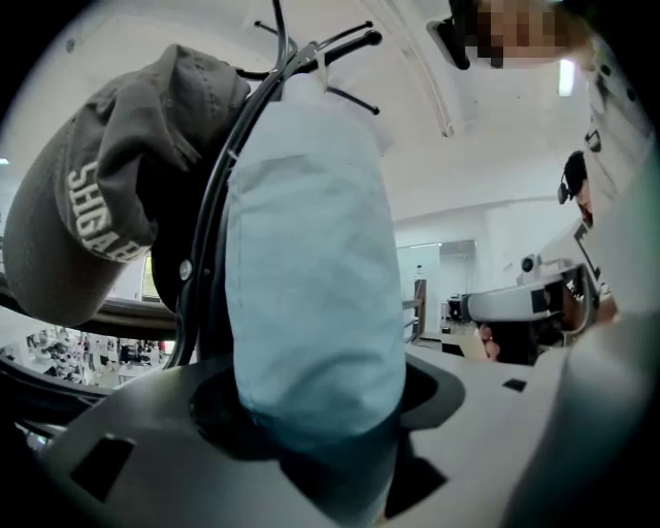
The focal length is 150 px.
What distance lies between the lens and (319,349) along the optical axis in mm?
61

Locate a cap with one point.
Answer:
(104, 207)

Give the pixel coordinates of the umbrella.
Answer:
[315, 259]
